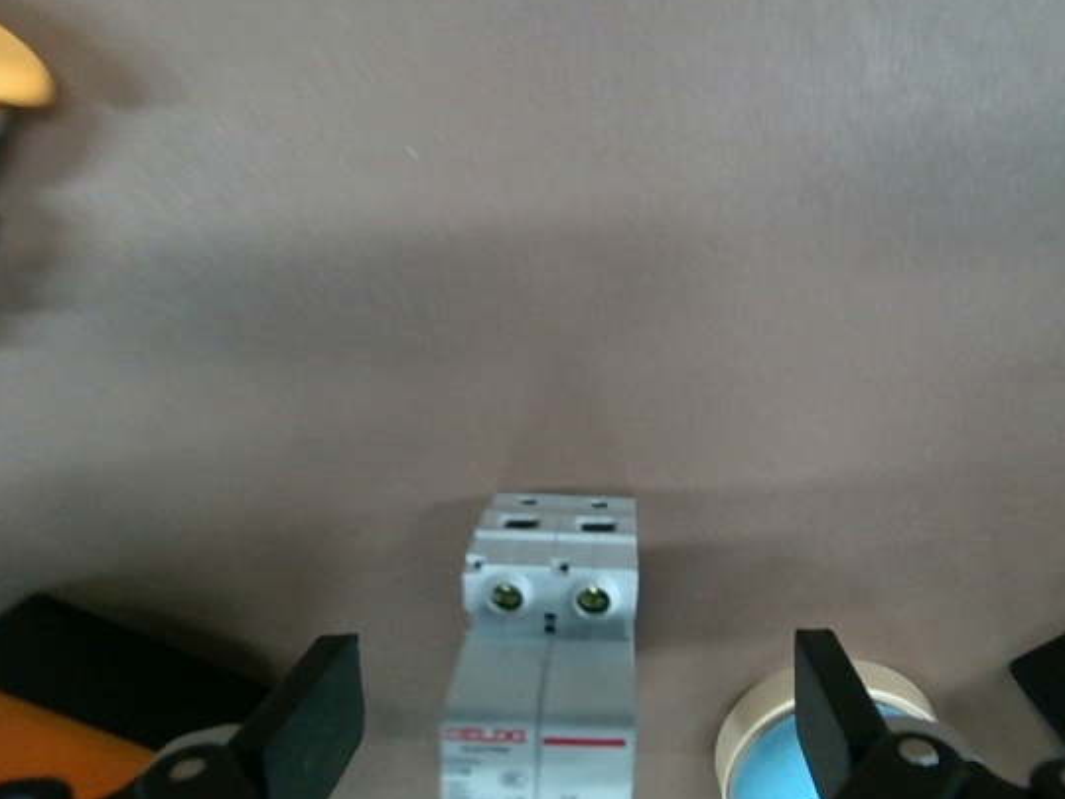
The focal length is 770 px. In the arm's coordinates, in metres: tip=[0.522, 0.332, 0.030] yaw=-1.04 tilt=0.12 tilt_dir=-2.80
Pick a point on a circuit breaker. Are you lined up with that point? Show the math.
Circuit breaker: pixel (547, 683)
Where the gripper would land: (577, 647)
Offset right in the image ≈ -0.005 m
Offset up in the image ≈ 0.004 m
Image right, in the arm's axes = (cos(yaw), sin(yaw)) = (cos(-1.04), sin(-1.04)) = (0.506, -0.862)
Image up, in the arm's axes = (-sin(yaw), cos(yaw)) = (0.862, 0.506)
Move = offset right · image right + offset up · image up = -0.005 · (0.506, -0.862) + 0.004 · (0.862, 0.506) = (0.001, 0.006) m
Goal = tip + move = (0.522, 0.332) + (0.001, 0.006) = (0.523, 0.338) m
Distance to move = √(0.001² + 0.006²) = 0.006 m
Lined up (within 0.02 m)? 0.006 < 0.02, so yes
